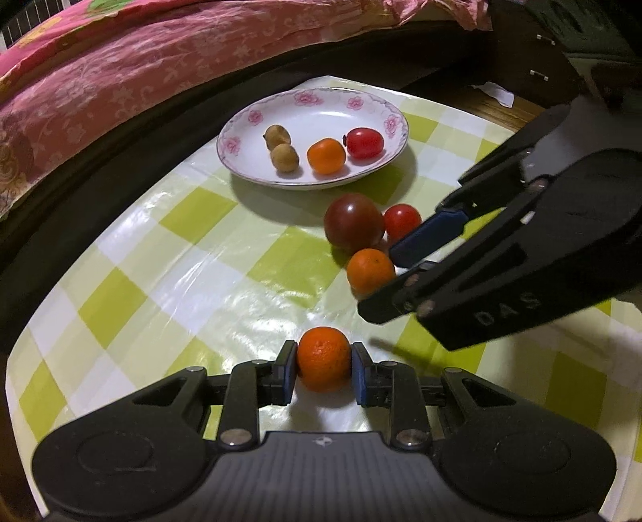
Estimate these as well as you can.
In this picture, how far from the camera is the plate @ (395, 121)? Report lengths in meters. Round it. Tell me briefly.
The plate @ (395, 121) sits 0.26 meters from the camera.

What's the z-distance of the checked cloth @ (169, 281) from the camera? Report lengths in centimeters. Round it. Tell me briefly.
The distance between the lens and the checked cloth @ (169, 281) is 21 centimeters.

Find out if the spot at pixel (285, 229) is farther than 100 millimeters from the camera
yep

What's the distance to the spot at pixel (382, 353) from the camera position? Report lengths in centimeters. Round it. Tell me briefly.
Measured from the camera, the spot at pixel (382, 353) is 17 centimeters away.

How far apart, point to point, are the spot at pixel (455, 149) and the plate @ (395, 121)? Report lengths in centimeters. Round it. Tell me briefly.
Taking depth into account, the spot at pixel (455, 149) and the plate @ (395, 121) are 7 centimeters apart.

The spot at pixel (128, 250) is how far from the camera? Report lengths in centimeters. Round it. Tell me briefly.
The range from the camera to the spot at pixel (128, 250) is 22 centimeters.

